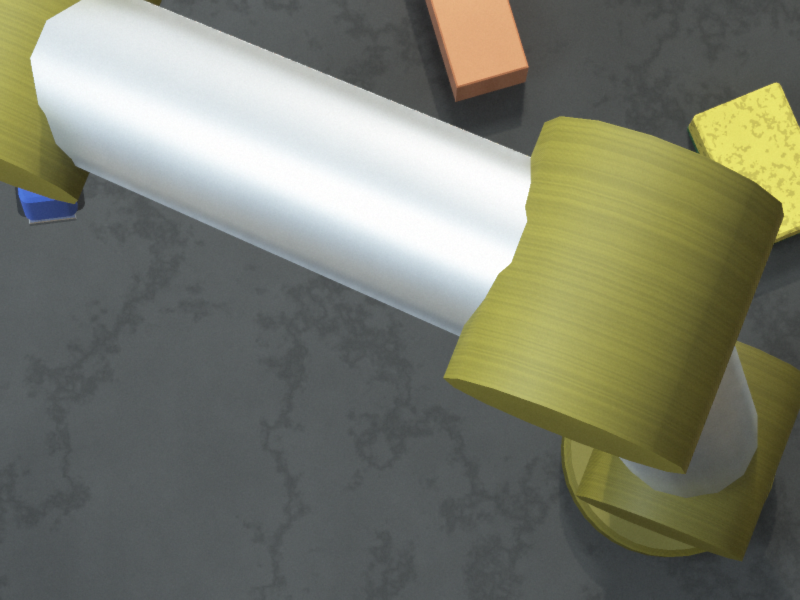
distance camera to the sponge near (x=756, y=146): 135 centimeters
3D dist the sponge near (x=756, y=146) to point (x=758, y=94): 3 centimeters
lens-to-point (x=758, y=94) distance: 135 centimeters
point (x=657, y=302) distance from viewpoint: 80 centimeters
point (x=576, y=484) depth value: 133 centimeters
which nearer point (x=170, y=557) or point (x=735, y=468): point (x=735, y=468)
